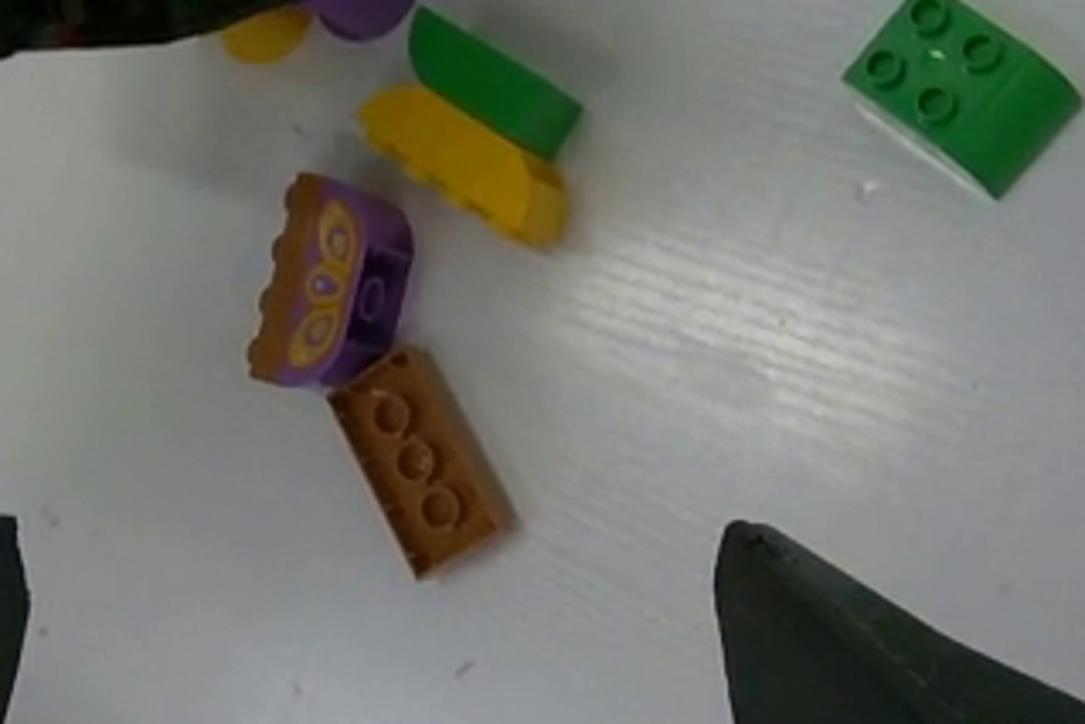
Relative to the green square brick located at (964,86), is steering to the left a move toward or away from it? away from
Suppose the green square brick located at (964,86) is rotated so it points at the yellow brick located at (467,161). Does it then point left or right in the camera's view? left
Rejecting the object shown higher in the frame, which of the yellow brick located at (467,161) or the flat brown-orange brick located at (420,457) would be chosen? the flat brown-orange brick
